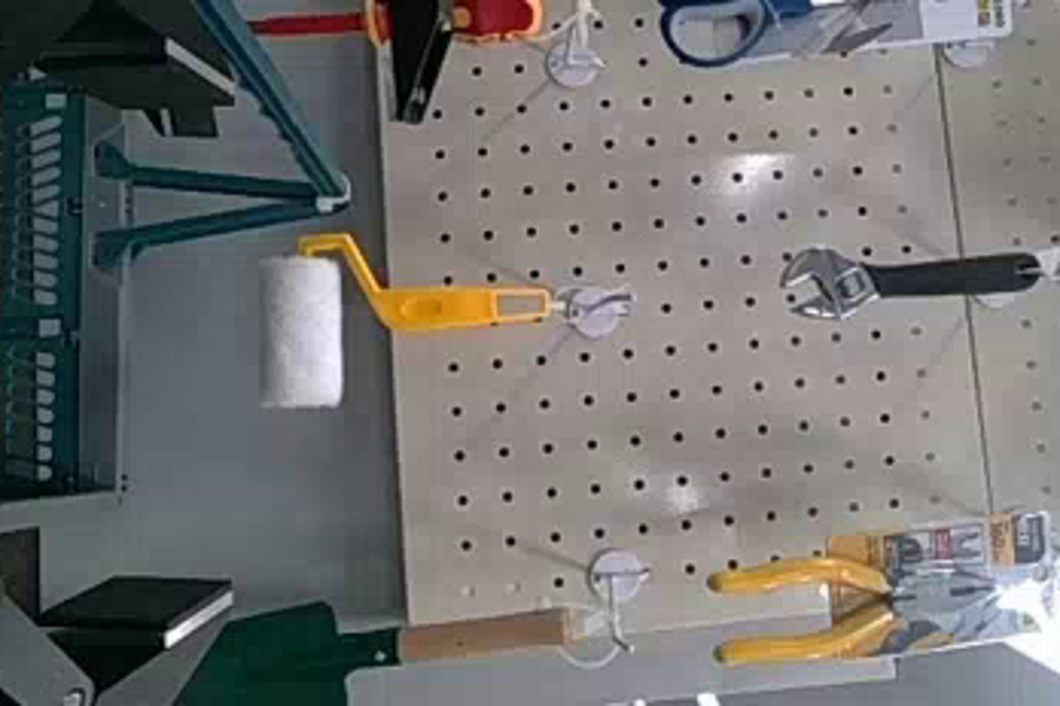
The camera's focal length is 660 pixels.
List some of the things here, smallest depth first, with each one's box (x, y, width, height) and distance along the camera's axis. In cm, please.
yellow handled pliers: [707, 557, 289, 109]; 35.0 cm
yellow paint roller: [299, 231, 255, 101]; 35.4 cm

